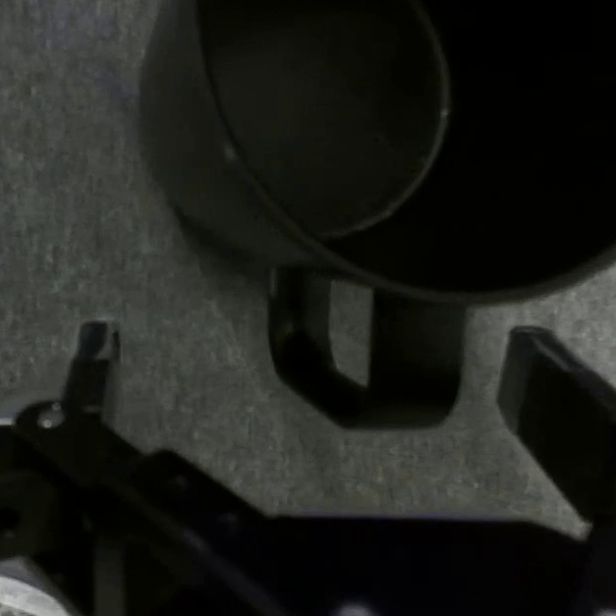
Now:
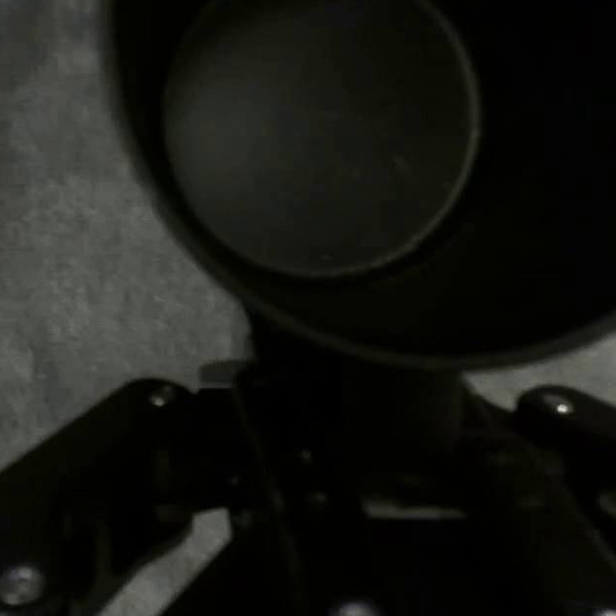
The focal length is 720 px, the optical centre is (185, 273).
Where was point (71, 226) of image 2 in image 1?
hidden
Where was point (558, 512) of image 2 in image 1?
on the gripper
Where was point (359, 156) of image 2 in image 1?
moved
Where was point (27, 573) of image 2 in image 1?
on the gripper
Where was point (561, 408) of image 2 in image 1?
on the gripper
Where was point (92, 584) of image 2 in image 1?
on the gripper
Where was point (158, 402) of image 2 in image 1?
on the gripper
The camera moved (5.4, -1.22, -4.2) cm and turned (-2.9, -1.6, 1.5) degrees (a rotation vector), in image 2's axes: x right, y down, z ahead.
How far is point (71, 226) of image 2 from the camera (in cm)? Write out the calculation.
In image 1: hidden, so can't triangulate
Depth: about 24.3 cm
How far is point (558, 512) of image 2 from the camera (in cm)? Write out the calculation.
In image 1: it moves with the camera, so can't triangulate
Depth: about 8.8 cm
